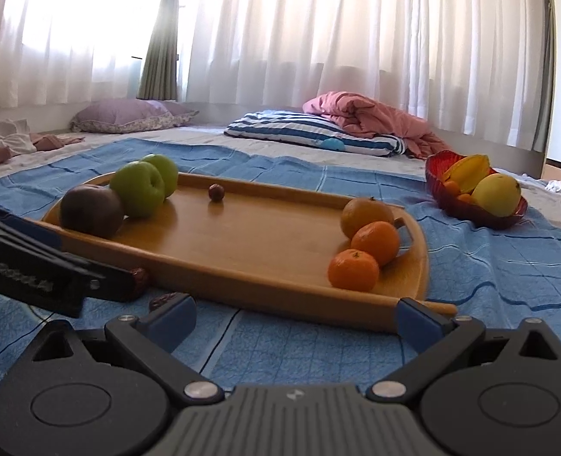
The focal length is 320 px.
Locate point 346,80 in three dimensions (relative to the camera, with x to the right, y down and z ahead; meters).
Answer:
(0.353, -0.807, 1.610)

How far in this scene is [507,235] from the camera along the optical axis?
0.42 meters

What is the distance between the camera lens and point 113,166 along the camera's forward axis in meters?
0.54

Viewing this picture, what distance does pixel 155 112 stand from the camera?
58.28 inches

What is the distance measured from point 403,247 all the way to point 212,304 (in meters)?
0.18

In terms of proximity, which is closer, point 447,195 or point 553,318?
point 553,318

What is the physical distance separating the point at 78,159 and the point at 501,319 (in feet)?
2.43

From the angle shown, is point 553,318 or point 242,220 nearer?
point 553,318

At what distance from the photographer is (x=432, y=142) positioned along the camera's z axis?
143.4 cm

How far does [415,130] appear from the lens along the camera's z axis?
135.4cm

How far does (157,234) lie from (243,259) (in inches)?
3.74

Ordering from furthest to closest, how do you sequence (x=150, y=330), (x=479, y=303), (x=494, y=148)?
(x=494, y=148)
(x=479, y=303)
(x=150, y=330)

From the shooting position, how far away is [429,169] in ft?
1.84

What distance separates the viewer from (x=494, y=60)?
52.73 inches

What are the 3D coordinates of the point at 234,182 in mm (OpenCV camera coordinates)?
(-64, -63, 446)

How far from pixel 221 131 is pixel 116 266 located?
1.41m

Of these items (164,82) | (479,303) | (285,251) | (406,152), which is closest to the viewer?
(479,303)

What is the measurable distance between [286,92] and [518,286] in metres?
1.66

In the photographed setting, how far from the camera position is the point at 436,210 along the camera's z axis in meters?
0.49

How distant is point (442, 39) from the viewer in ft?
4.57

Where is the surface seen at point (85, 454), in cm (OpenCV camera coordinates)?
(-3.2, 3.7, 3.5)

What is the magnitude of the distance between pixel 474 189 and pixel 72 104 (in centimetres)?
164.8

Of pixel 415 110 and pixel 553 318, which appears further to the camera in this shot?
pixel 415 110
